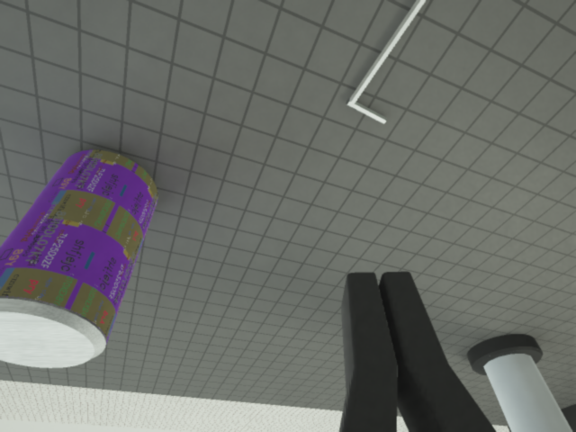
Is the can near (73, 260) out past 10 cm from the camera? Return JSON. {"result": true}
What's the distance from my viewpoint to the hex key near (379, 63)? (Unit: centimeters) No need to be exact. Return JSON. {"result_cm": 19}
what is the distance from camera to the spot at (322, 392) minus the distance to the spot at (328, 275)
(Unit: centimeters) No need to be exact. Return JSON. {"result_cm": 23}
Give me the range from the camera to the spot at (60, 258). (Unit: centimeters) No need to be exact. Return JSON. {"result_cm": 16}
